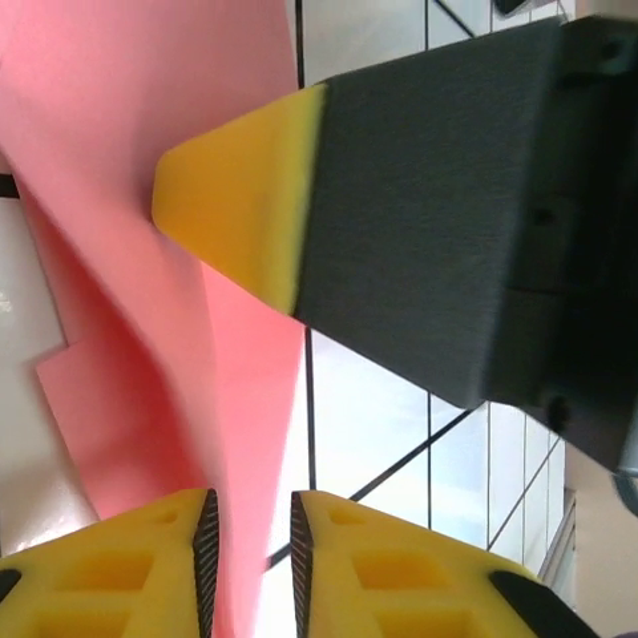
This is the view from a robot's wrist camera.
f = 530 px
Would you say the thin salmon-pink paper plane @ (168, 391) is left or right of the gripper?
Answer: Left, I think.
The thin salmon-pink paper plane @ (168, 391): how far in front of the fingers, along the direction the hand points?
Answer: Approx. 3.0 centimeters.
